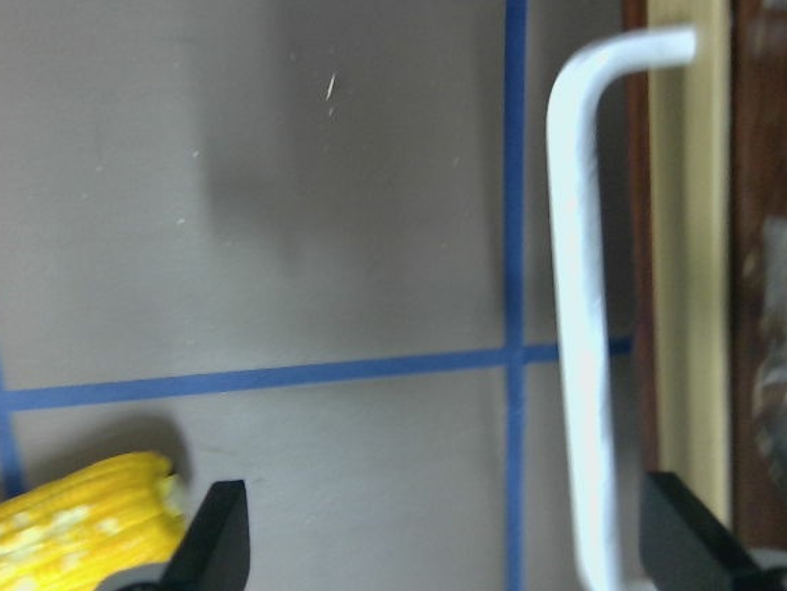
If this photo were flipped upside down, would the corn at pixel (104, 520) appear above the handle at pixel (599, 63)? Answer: yes
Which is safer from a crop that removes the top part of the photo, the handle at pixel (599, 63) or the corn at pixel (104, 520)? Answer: the corn
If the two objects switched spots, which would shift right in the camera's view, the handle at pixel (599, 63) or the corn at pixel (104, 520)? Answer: the corn
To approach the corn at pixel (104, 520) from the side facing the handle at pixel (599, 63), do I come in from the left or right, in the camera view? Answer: right
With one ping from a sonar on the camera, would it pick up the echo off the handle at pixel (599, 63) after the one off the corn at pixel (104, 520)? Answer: no
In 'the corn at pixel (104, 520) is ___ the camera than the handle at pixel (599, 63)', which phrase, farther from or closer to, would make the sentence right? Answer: farther from
